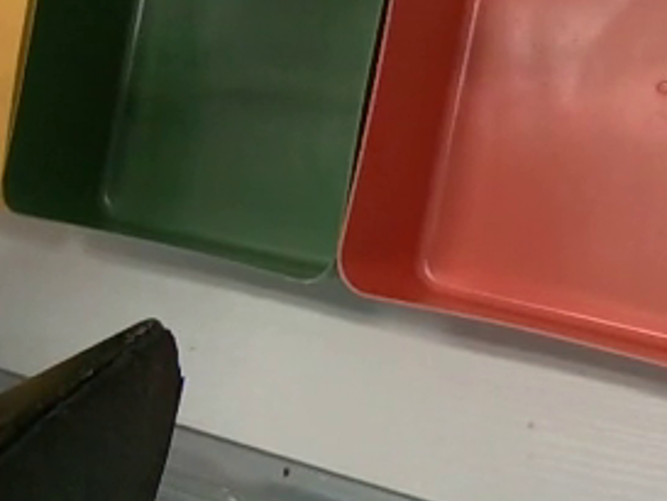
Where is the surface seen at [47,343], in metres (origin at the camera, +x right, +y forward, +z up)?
(-0.144, 0.515, -0.047)

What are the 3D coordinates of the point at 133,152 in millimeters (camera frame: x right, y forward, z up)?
(-98, 492, 49)

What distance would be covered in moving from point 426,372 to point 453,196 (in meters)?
0.074

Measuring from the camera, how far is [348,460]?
0.415 m

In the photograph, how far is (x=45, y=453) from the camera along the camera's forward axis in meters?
0.108

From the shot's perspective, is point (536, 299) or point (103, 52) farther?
point (103, 52)

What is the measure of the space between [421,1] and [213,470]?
0.237m

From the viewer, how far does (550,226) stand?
36.9 cm

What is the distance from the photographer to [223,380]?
0.454 m

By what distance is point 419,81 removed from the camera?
1.220 feet

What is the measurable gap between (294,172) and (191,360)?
103mm

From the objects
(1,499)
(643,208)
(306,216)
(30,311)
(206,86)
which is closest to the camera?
(1,499)

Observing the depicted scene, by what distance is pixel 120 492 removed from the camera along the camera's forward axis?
5.13 inches

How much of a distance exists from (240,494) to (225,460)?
1.7 centimetres

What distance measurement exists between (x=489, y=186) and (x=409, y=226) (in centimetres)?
3.6

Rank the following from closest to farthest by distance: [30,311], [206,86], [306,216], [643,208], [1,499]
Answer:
[1,499] < [643,208] < [306,216] < [206,86] < [30,311]

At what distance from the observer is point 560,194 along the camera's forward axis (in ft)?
1.205

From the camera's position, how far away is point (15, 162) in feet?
1.488

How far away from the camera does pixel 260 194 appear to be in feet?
1.469

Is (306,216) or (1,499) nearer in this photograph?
(1,499)

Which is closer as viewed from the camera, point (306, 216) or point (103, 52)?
point (306, 216)

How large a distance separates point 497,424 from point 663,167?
121 mm

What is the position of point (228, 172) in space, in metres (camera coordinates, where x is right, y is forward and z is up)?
(-0.048, 0.459, 0.037)
